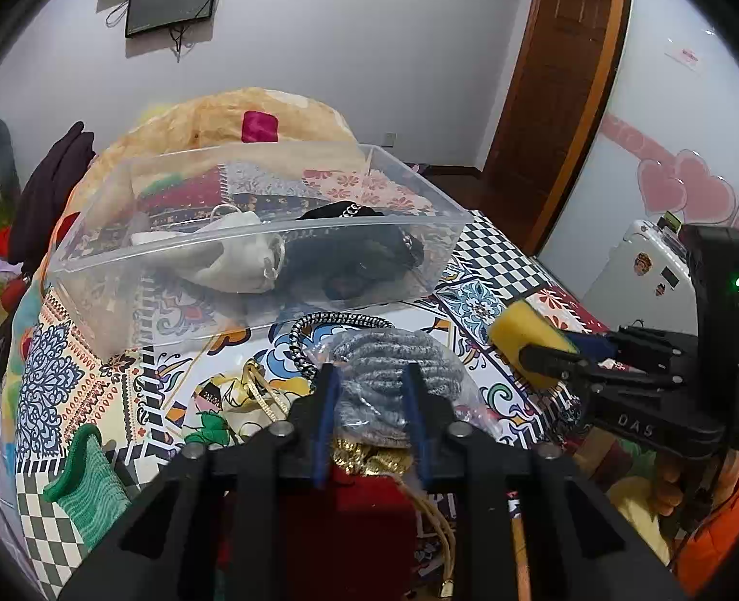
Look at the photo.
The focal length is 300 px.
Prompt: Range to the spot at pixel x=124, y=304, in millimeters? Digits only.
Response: 116

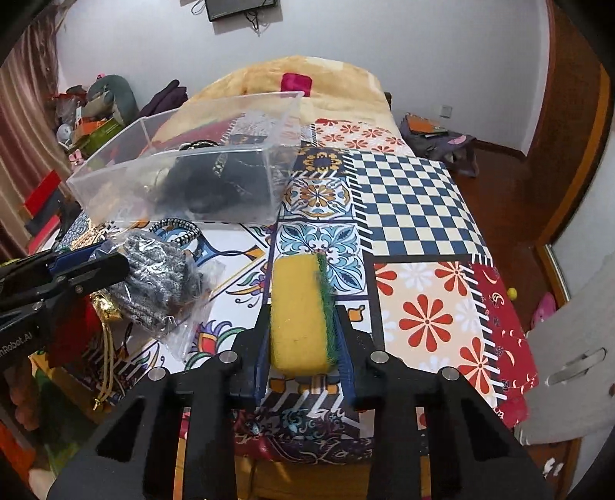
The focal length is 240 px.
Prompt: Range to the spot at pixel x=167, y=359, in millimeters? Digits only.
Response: 125

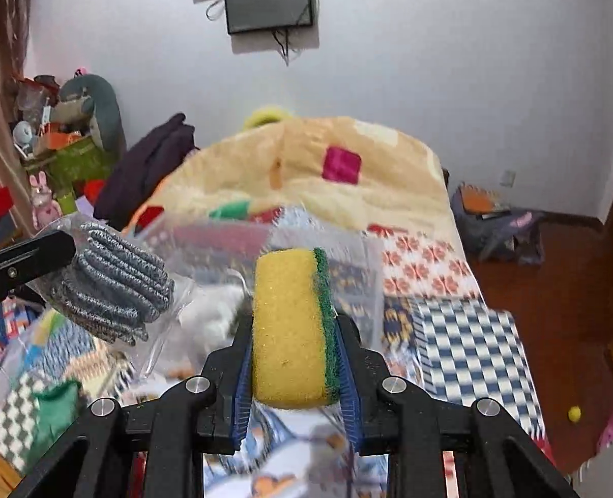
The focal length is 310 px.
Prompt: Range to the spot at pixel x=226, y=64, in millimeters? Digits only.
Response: 1314

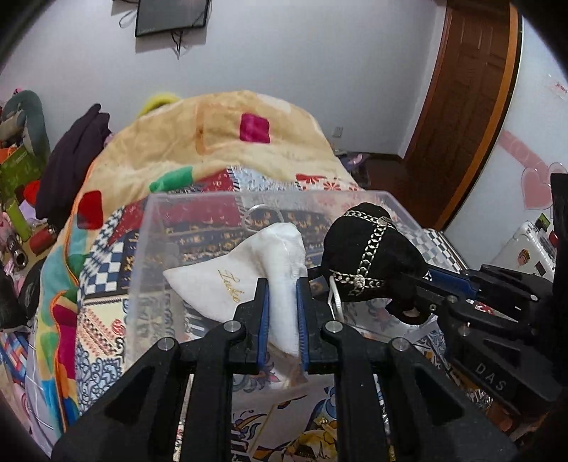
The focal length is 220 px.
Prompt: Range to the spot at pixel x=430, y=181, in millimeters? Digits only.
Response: 1691

